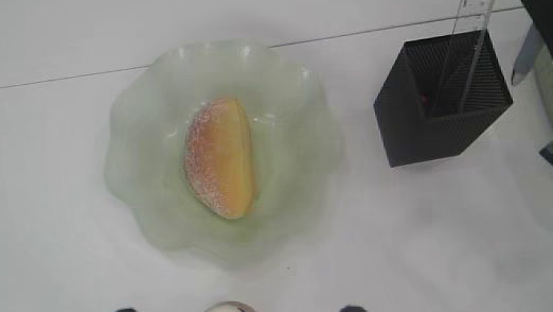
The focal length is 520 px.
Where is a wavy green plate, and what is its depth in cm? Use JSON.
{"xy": [296, 132], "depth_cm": 51.4}
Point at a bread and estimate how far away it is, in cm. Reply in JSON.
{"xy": [218, 150], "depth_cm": 46.3}
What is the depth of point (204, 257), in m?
0.502
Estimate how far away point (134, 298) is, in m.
0.493
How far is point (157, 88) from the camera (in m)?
0.506
